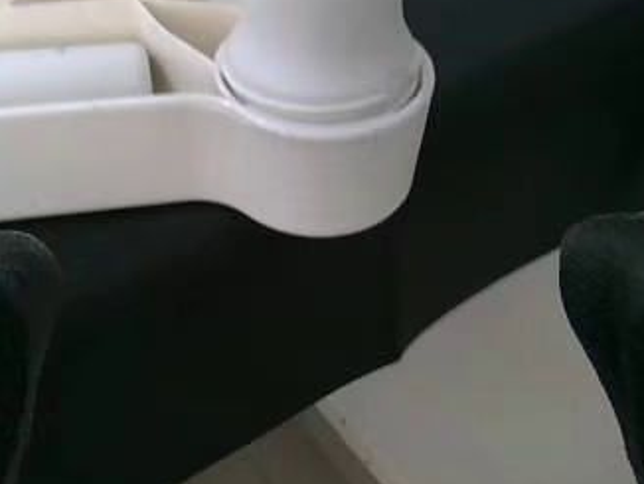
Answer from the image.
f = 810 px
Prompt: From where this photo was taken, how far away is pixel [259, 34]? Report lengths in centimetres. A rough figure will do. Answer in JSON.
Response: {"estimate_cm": 21}

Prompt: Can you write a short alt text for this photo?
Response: A white post sits in the rounded corner of a cream plastic frame, against a black background.

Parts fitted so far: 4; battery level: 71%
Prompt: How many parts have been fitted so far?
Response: So far, 4 parts have been fitted.

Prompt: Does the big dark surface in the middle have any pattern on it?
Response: No, it looks plain

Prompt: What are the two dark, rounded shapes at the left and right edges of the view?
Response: The gripper's fingers

